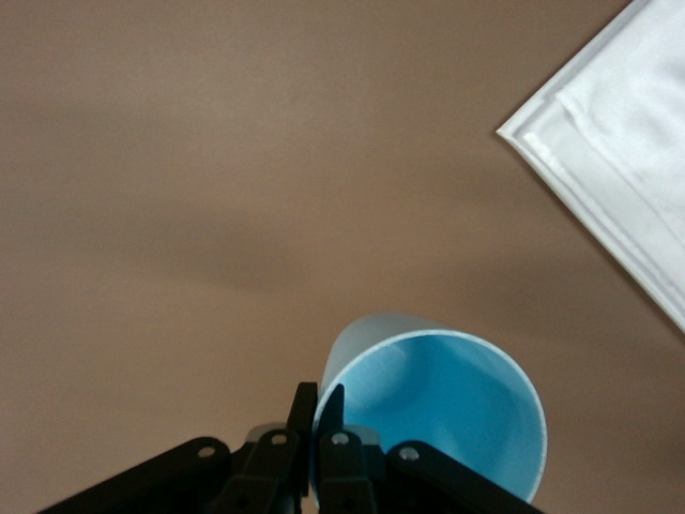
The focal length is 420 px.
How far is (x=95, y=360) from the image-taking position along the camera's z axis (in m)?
0.401

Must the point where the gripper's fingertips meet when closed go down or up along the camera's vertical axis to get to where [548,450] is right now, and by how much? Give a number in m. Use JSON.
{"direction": "down", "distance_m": 0.122}

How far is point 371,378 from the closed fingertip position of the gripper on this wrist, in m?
0.057

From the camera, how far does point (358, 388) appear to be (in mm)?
214

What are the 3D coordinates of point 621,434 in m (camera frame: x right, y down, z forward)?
(0.264, 0.165, 0.393)

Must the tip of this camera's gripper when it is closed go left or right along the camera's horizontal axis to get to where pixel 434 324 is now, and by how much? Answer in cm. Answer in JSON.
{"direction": "right", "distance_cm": 4.5}

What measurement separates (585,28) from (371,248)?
23.6 centimetres

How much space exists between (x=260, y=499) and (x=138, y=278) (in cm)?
34.3

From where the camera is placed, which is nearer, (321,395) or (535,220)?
(321,395)

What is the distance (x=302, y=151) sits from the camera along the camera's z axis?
0.349m

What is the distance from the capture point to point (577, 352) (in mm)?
378

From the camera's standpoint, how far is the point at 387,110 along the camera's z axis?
0.339m

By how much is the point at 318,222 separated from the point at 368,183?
5.4 centimetres

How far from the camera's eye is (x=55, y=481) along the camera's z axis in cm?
43.7

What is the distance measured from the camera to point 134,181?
1.183 feet

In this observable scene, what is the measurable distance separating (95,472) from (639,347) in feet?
1.803

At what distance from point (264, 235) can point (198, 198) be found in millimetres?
66

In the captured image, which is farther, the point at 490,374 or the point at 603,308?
the point at 603,308

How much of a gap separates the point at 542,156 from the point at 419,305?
0.527 feet

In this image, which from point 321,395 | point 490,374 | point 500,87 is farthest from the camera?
point 500,87

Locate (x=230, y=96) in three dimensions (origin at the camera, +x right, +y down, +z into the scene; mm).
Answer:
(-95, -136, 342)

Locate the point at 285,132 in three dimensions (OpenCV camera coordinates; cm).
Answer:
(-5.1, -10.8, 34.6)

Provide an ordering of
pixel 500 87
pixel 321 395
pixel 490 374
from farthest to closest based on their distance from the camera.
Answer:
pixel 500 87
pixel 490 374
pixel 321 395

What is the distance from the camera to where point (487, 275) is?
14.40 inches

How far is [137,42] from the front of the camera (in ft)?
1.101

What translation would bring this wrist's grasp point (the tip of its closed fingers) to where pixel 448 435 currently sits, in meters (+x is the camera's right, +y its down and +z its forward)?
(0.057, 0.017, 0.023)

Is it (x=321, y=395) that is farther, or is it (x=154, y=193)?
(x=154, y=193)
